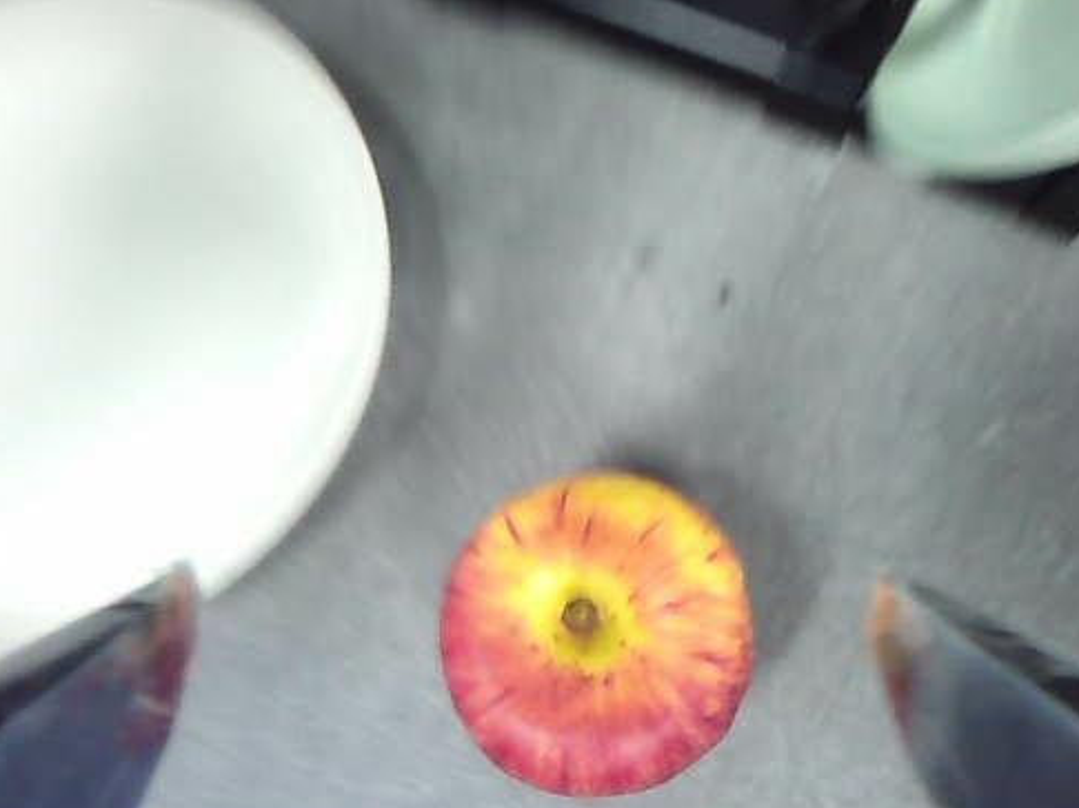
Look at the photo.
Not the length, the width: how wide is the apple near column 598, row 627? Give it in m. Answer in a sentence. The real-world width of the apple near column 598, row 627 is close to 0.064 meters.
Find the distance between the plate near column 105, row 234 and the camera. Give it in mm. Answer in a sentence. The z-distance from the camera to the plate near column 105, row 234 is 301 millimeters.
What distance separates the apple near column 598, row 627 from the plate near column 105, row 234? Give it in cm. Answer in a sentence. From the apple near column 598, row 627 to the plate near column 105, row 234 it is 19.6 centimeters.
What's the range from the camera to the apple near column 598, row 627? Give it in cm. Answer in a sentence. From where the picture was taken, the apple near column 598, row 627 is about 20.6 centimeters away.
